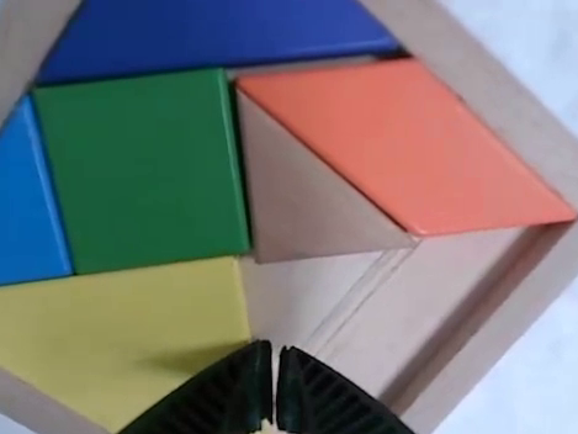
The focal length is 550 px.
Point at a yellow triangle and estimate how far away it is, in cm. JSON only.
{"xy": [102, 339], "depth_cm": 12.3}
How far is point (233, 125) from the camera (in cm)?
11.3
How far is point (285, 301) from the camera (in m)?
0.128
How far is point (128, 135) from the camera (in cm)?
10.8
